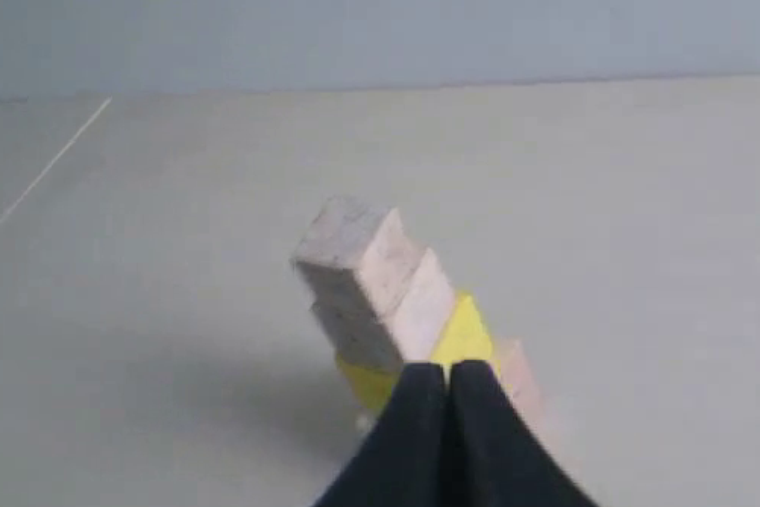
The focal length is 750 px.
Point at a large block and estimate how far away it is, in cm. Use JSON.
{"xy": [357, 260], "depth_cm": 33.4}
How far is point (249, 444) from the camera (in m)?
0.575
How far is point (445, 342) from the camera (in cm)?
40.2
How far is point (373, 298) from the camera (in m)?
0.347
